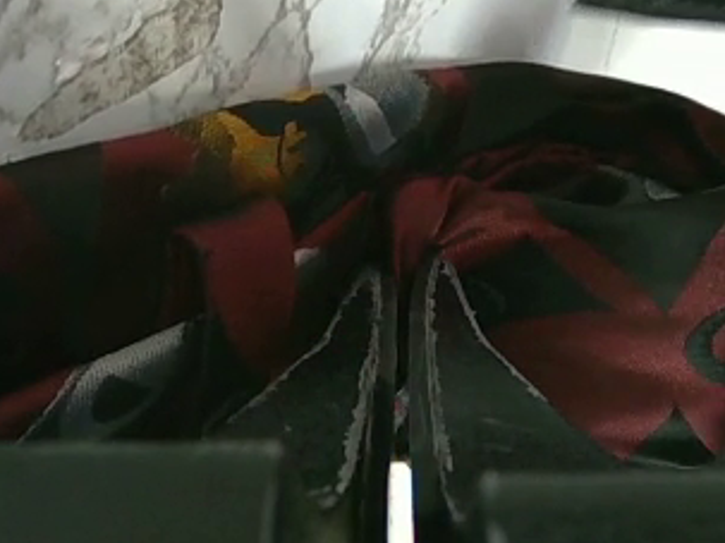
1. For this image, determine the depth of point (431,288).
5.1 in
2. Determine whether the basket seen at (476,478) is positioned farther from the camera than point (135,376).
basket not visible
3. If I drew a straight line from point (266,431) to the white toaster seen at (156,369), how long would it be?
not found
